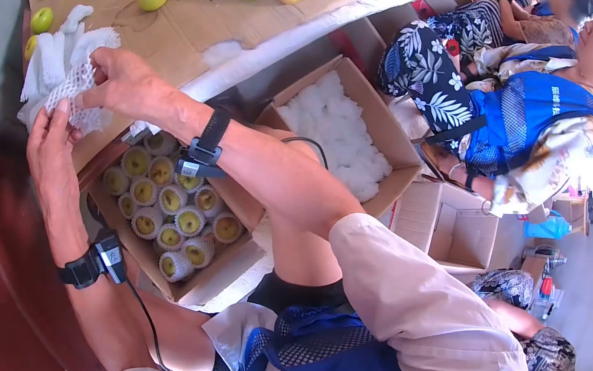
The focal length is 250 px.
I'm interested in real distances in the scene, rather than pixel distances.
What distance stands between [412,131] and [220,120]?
93.4cm

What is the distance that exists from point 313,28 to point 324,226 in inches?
15.16

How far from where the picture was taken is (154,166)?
593 millimetres

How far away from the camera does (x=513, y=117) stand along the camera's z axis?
42.7cm

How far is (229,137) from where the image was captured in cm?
26.2

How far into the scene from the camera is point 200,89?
379 millimetres

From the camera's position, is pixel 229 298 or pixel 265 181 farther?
pixel 229 298

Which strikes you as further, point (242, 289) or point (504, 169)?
point (242, 289)

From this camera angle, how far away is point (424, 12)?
100.9 cm

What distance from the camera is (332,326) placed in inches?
12.84

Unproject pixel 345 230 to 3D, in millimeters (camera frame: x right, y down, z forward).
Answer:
(56, 51, 281)

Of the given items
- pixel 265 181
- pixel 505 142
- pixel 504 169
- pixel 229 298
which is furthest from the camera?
pixel 229 298

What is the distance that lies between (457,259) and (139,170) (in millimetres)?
1224

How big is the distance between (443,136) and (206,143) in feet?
2.148

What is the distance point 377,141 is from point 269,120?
0.371 meters

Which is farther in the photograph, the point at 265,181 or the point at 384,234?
the point at 265,181

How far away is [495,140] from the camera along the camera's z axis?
0.514 meters

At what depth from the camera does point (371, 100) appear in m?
0.686

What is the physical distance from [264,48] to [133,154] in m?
0.434

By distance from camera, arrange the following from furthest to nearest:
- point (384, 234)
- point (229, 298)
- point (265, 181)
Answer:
point (229, 298)
point (265, 181)
point (384, 234)

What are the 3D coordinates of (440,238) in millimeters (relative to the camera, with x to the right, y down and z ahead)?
(638, 243, 983)

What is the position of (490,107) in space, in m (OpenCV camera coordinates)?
(0.507, -0.202, 0.497)

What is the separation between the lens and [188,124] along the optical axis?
0.240m
